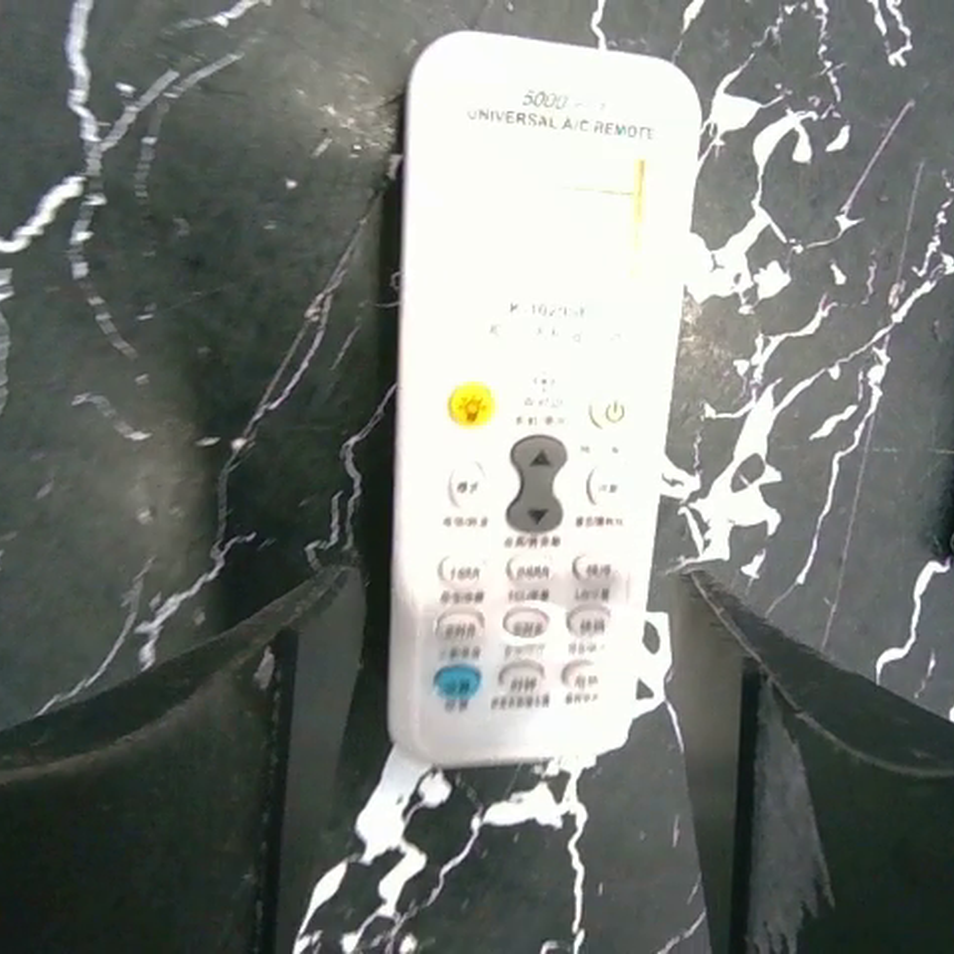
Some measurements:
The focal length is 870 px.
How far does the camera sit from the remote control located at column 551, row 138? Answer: 13.9 cm
